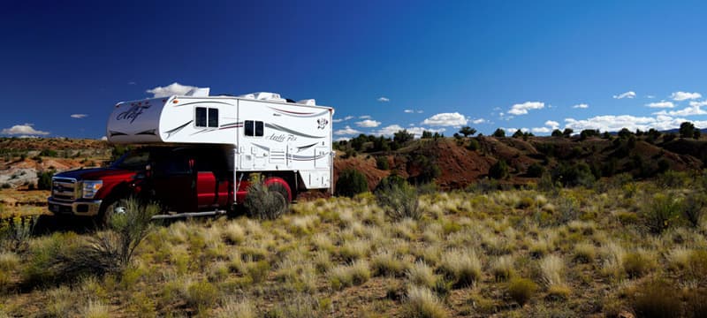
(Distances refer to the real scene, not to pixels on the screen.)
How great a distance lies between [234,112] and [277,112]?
138cm

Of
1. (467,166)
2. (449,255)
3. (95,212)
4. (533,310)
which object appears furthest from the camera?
(467,166)

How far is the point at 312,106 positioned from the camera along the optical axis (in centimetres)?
1312

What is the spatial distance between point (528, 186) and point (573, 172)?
5283 mm

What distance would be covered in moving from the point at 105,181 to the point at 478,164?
32.9 m

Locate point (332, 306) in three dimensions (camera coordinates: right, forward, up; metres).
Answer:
(-0.26, 5.13, -1.88)

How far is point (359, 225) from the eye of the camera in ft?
33.1

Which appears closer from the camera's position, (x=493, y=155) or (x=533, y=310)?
(x=533, y=310)

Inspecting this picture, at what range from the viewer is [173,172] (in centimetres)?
1038

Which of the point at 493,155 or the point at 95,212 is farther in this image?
the point at 493,155

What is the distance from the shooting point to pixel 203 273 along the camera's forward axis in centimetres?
671

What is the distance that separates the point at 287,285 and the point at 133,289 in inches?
90.2

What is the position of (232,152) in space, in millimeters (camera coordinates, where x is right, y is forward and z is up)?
(-3382, 11328, 186)

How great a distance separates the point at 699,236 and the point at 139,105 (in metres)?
13.2

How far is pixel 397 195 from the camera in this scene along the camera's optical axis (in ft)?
40.2

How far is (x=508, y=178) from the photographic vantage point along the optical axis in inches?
1266

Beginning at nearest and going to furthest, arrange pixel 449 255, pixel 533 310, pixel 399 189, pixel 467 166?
pixel 533 310 < pixel 449 255 < pixel 399 189 < pixel 467 166

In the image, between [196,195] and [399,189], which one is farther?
[399,189]

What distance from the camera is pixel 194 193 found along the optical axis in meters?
10.5

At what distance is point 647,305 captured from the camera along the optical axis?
4.42m

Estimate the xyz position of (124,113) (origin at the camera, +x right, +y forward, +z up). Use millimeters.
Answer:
(-6221, 10961, 1235)

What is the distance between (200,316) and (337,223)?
21.5ft

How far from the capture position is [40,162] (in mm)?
31797
